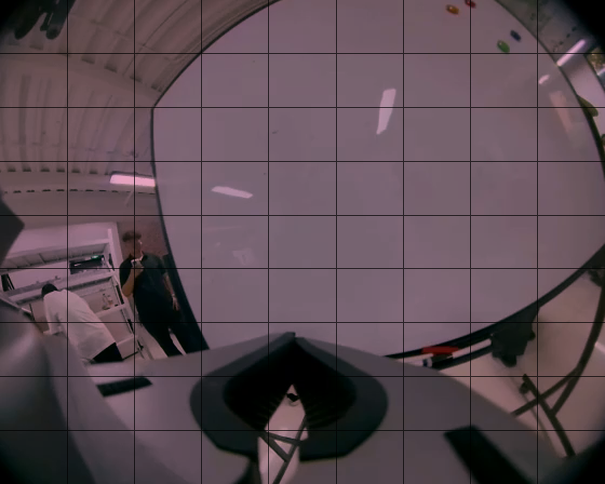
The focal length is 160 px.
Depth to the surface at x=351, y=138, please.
About 205 millimetres

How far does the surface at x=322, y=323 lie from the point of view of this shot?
About 251 millimetres

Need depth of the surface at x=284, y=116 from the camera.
About 230 millimetres

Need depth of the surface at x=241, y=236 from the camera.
About 282 millimetres

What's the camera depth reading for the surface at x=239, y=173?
About 269 millimetres

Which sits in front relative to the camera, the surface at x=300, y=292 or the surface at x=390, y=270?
The surface at x=390, y=270

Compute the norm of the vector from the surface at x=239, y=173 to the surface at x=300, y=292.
About 233 millimetres

